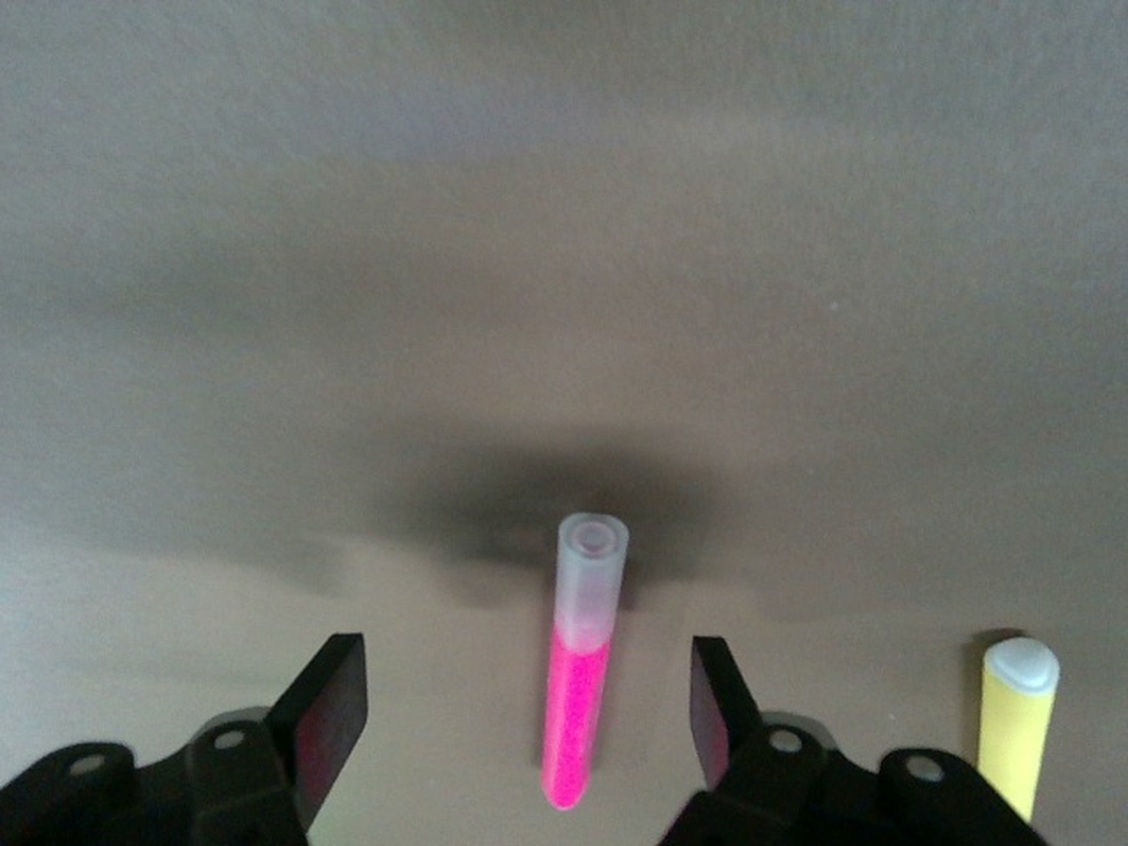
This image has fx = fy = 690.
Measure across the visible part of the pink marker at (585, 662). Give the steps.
Physical size ≈ 1.4 cm
Edges: (551, 660), (607, 664)
Size in pixels = √((607 - 551)² + (664 - 660)²) = 56 px
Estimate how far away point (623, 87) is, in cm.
9.8
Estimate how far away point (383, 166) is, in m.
0.108
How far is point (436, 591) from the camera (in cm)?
17.8
